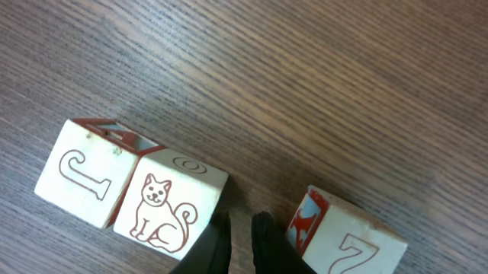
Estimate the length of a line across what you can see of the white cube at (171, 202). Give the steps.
Physical span ≈ 3.0 cm
Endpoints: (129, 185), (209, 219)
Span in pixels = √((209 − 129)² + (219 − 185)²) = 87 px
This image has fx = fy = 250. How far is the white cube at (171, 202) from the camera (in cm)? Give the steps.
Distance = focal length × physical span ÷ span in pixels = 250 × 3.0 ÷ 87 = 8.6 cm
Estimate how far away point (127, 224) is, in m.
0.084
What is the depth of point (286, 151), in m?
0.112
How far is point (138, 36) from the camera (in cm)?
11.1
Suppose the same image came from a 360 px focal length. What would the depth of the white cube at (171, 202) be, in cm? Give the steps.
Distance = focal length × physical span ÷ span in pixels = 360 × 3.0 ÷ 87 = 12.4 cm
